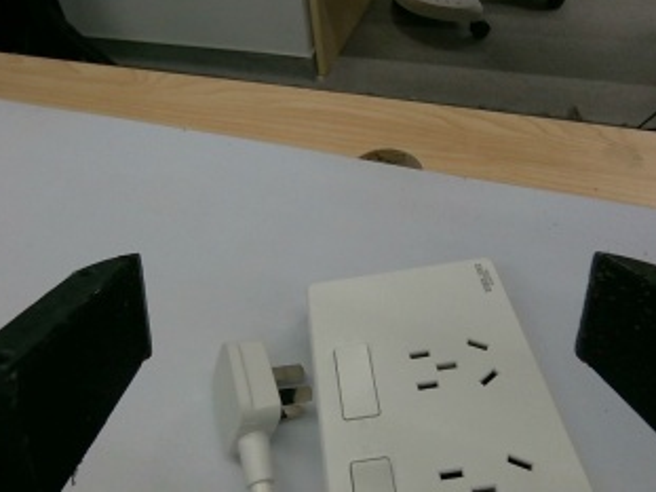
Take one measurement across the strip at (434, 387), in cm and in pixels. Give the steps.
Physical span: about 8.5 cm
Opposite edges: (317, 403), (541, 374)
Span in the image = sqrt((541 - 317)^2 + (403 - 374)^2) = 226 px
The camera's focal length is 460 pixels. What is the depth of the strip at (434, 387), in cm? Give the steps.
Depth = focal length * physical span / span in the image = 460 * 8.5 / 226 = 17.3 cm
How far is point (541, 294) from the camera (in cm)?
22.0
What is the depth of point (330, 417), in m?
0.169
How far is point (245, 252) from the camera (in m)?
0.257
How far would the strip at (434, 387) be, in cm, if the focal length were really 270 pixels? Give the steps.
Depth = focal length * physical span / span in the image = 270 * 8.5 / 226 = 10.2 cm
